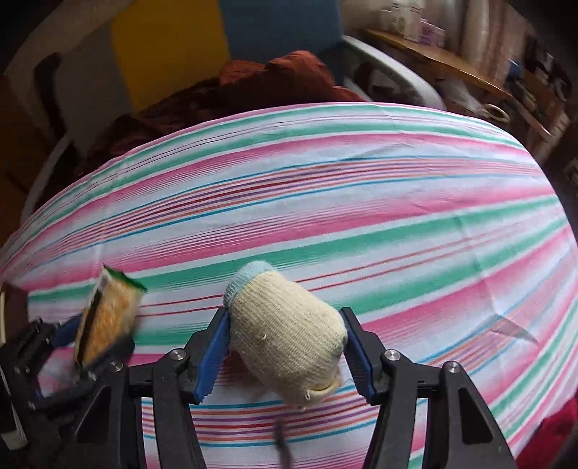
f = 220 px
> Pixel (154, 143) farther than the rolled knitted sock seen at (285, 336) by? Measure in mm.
149 millimetres.
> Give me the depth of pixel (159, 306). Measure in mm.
152 millimetres.
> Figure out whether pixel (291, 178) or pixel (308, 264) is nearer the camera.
Pixel (308, 264).
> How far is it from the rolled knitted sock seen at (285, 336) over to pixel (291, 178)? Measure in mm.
142 millimetres.
